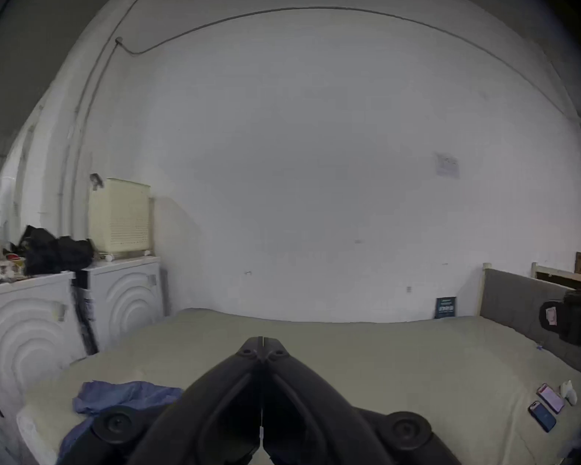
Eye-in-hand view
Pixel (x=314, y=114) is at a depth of 1.202 m.
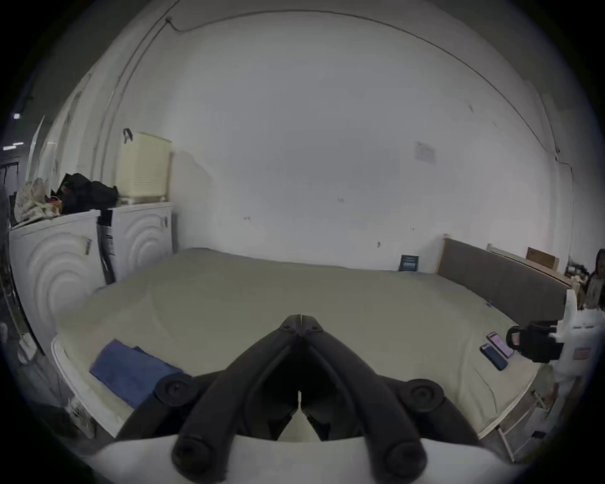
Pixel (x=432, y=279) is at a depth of 1.056 m.
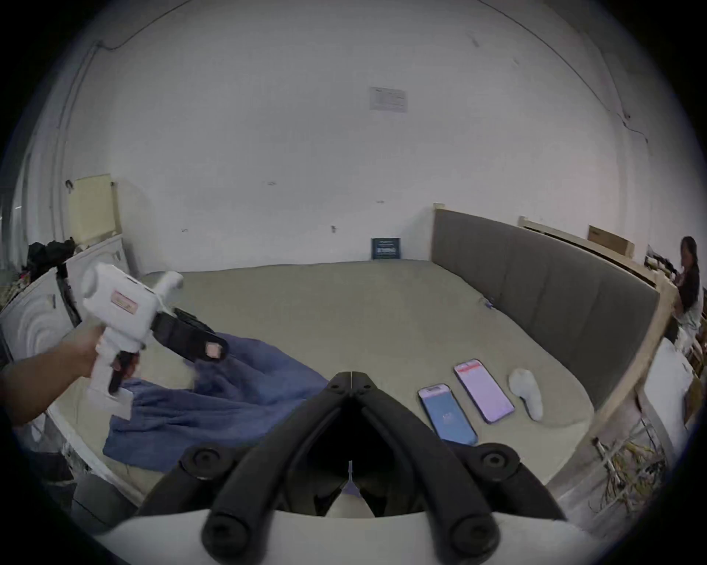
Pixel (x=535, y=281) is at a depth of 0.453 m.
